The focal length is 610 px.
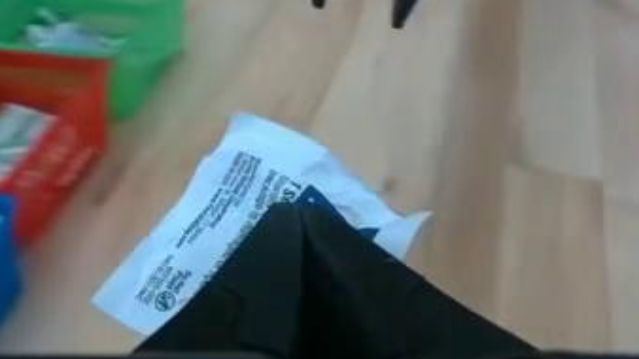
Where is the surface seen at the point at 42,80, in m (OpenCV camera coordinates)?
(-0.171, -0.061, 0.357)

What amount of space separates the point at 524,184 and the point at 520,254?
0.148 ft

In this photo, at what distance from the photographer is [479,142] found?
0.35 m

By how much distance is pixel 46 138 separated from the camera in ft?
0.97

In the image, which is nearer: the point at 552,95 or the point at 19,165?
the point at 19,165

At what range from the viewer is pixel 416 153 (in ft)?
1.14

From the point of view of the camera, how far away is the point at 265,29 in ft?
1.49

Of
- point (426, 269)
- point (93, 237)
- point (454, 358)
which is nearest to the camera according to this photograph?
point (454, 358)

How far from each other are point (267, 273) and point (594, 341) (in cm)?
22.6

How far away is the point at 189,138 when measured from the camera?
0.37 m

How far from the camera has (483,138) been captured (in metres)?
0.35

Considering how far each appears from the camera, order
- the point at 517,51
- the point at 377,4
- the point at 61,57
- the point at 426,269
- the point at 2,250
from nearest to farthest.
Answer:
the point at 2,250, the point at 426,269, the point at 61,57, the point at 517,51, the point at 377,4

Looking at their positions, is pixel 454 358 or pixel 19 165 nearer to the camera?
pixel 454 358

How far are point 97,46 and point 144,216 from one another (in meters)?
0.14

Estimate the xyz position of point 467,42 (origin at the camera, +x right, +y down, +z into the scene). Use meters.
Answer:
(0.098, -0.092, 0.419)

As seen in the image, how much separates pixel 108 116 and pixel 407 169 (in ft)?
0.61

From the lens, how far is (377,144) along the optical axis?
35.6 cm

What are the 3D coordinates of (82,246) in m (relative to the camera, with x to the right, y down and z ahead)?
(-0.125, 0.036, 0.314)

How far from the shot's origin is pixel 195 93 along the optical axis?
40.2 centimetres

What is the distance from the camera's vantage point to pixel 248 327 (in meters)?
0.06

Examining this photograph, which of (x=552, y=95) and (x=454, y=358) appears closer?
(x=454, y=358)

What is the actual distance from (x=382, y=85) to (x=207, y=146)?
11.8 centimetres

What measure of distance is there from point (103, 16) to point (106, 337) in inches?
10.53
